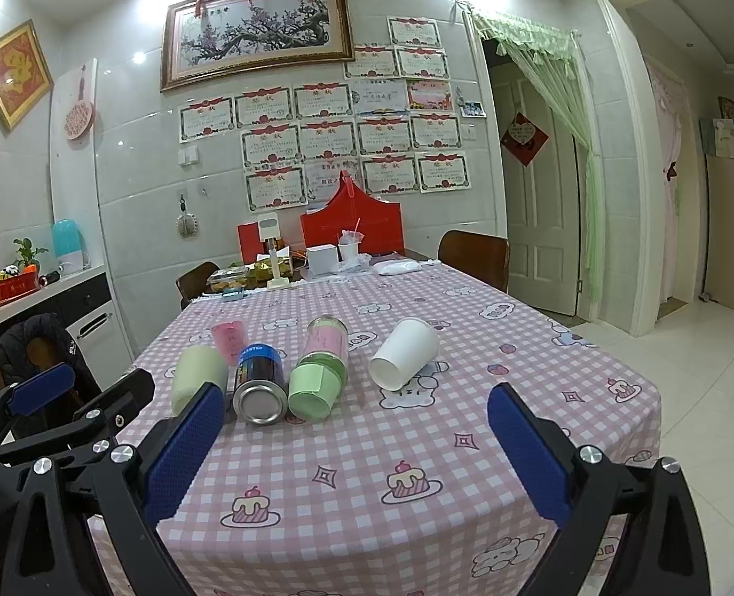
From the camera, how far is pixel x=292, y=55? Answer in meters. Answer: Close to 1.23 meters.
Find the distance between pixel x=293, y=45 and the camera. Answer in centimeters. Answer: Depth: 121 centimeters.
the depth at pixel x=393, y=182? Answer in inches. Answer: The camera is 60 inches from pixel x=393, y=182.
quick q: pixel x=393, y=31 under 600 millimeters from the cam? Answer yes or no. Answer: no
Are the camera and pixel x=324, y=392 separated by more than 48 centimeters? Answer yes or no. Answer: no
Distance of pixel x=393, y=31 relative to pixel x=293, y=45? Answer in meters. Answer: About 0.52 meters, straight-line.
